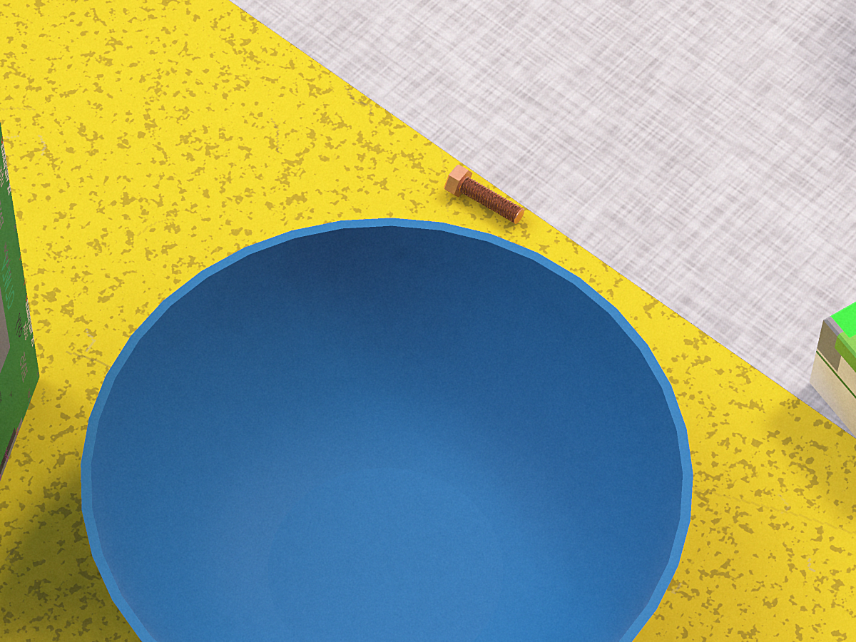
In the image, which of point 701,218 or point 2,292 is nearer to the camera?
point 2,292

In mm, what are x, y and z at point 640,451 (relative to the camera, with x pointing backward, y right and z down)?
(-962, 64, 39)

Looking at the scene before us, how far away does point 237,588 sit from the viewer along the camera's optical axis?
975 mm

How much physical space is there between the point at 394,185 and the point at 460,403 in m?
0.097

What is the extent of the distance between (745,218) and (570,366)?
0.110m

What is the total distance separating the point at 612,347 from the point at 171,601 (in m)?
0.152

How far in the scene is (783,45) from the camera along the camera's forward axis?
1101 mm

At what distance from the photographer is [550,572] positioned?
3.207 feet

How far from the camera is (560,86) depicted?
1.089m

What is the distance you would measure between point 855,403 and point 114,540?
0.237 metres

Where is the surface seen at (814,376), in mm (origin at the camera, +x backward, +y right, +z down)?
(-1020, 123, 18)

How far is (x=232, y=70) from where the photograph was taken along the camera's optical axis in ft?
3.578

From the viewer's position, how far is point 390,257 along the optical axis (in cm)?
98.7

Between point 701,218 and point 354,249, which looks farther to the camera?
point 701,218

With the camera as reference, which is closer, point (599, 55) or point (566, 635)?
point (566, 635)

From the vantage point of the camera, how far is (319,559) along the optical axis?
983 mm

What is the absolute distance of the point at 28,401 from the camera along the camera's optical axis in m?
1.013

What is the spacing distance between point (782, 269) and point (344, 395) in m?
0.154

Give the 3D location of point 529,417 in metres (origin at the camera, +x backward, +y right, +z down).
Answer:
(-0.994, 0.031, 0.030)

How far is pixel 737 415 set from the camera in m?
1.019

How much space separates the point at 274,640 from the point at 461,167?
18.2 centimetres
